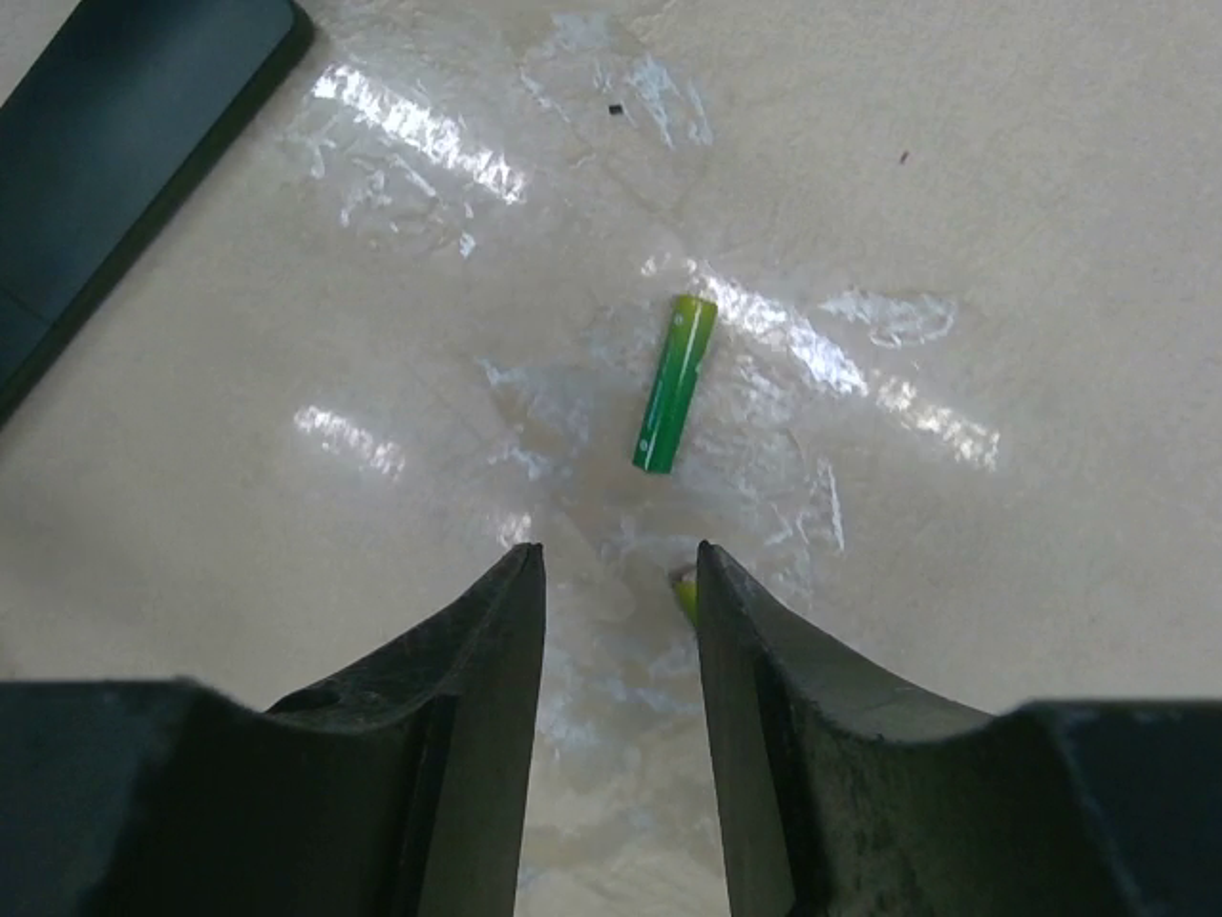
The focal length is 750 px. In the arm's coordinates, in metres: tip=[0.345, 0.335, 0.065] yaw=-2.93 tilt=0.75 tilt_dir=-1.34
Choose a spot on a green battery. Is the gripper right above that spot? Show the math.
Green battery: at (694, 316)
Where the gripper would land: (624, 517)
Gap right in the picture ≈ 0.017 m
Gap up in the picture ≈ 0.051 m
Picture right, in the arm's axes = (cos(yaw), sin(yaw)) = (cos(-2.93), sin(-2.93)) = (-0.978, -0.210)
Picture up, in the arm's axes = (-sin(yaw), cos(yaw)) = (0.210, -0.978)
Move = gap right * picture right + gap up * picture up = 0.017 * (-0.978, -0.210) + 0.051 * (0.210, -0.978) = (-0.006, -0.053) m
Goal = tip + move = (0.345, 0.335) + (-0.006, -0.053) = (0.339, 0.282) m
Length of the move = sqrt((-0.006)^2 + (-0.053)^2) = 0.053 m
Lined up (within 0.02 m)? 0.053 >= 0.02, so no
